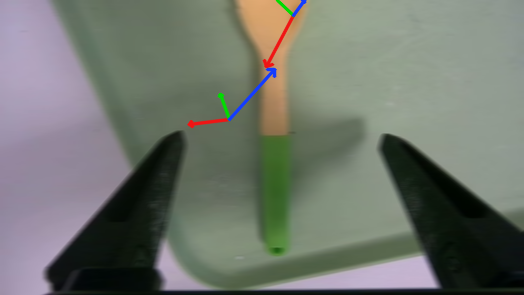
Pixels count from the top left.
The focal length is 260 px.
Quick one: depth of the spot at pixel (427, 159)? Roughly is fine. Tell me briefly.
Maybe 4 inches.
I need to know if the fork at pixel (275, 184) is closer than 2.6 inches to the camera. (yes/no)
no
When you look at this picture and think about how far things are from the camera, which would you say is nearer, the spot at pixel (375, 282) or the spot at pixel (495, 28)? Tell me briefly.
the spot at pixel (495, 28)
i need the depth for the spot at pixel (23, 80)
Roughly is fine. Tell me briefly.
That's 6 inches.
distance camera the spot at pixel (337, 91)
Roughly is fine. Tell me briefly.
I'd estimate 5 inches.
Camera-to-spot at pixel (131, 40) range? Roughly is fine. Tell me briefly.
5 inches or so.
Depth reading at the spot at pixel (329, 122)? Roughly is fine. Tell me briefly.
Close to 6 inches.
